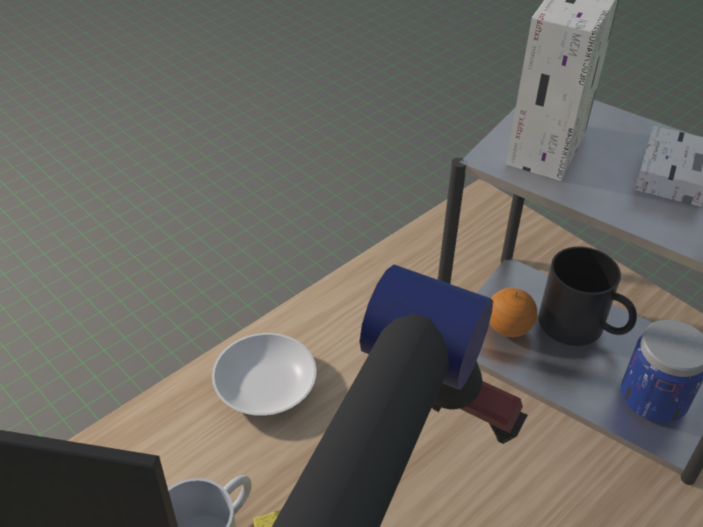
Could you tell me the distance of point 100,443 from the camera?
3.247 ft

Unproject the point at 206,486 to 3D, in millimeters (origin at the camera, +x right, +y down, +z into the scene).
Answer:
(-152, 234, 875)

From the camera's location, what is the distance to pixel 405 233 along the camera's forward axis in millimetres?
1264

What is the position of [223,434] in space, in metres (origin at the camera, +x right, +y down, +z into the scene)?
(-0.153, 0.205, 1.001)

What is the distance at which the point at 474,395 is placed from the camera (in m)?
0.738

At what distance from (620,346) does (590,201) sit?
320 mm

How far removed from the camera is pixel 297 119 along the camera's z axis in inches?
100.67

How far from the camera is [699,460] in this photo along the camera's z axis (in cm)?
92.5

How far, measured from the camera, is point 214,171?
2.368 m

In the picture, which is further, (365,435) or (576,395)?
(576,395)

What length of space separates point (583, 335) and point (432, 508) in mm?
313

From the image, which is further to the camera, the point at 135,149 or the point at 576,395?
the point at 135,149

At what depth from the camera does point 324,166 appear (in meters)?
2.392

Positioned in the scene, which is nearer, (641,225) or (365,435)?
(365,435)

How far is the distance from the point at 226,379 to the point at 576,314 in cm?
44.8

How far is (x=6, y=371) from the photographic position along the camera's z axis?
184.7 centimetres

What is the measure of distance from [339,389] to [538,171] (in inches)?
14.76
